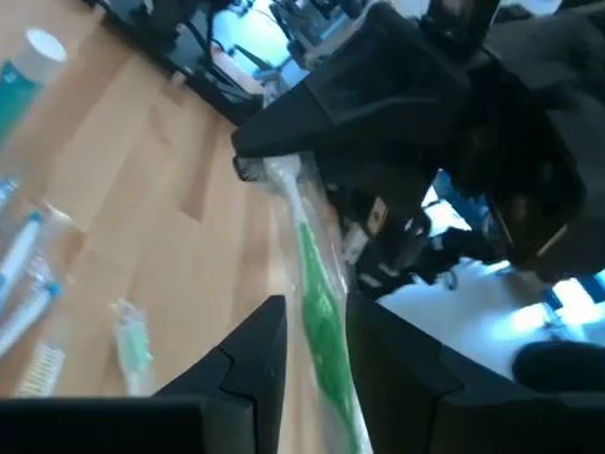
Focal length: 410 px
Input: If this photo were flipped horizontally, would the toothbrush located at 34,307 appear on the right or left side of the gripper?
Output: right
Input: If this photo were flipped top-to-bottom, on which side would the small blue bottle located at 29,71 appear, left or right?
Output: left
Input: Reading the photo as a north-up map, which of the toothbrush located at 34,307 or the small blue bottle located at 29,71 would you reach first when walking in from its northern edge?
Output: the small blue bottle
